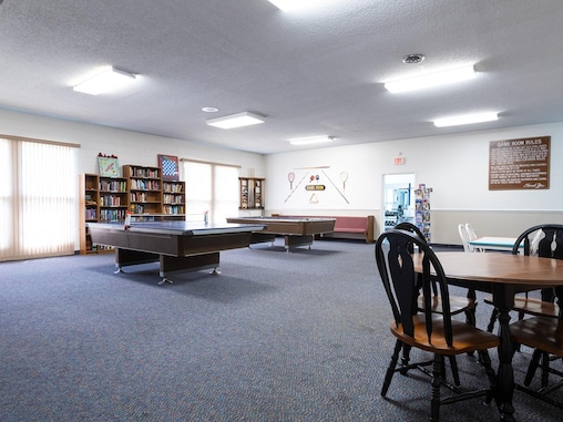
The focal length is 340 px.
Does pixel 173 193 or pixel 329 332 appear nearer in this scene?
pixel 329 332

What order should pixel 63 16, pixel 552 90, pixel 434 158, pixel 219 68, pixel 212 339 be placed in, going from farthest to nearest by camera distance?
pixel 434 158, pixel 552 90, pixel 219 68, pixel 63 16, pixel 212 339

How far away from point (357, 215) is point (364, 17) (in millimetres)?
7671

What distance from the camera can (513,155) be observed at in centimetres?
828

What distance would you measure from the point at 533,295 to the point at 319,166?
7.65 meters

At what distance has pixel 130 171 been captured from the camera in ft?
27.3

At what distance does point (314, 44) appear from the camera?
397cm

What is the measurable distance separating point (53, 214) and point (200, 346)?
21.1 feet

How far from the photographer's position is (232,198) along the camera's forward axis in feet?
37.7

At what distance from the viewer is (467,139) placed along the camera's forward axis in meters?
8.85

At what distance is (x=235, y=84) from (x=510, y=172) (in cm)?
702

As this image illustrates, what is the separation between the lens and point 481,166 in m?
8.70

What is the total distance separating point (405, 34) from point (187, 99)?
3745mm

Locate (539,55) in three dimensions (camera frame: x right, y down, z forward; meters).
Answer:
(3.19, -1.92, 4.32)

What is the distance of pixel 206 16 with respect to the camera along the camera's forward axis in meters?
3.38

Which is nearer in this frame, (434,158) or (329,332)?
(329,332)

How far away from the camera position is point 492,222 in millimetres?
8583

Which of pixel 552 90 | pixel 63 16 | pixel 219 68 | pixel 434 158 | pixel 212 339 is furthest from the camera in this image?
pixel 434 158

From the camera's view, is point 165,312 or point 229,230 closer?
point 165,312

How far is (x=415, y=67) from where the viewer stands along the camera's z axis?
4.64m

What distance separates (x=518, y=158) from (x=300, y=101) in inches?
225

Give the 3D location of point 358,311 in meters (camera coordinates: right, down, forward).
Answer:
(0.80, 1.06, 3.55)

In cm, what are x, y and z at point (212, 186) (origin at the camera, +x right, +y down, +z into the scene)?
(-222, -77, 1081)
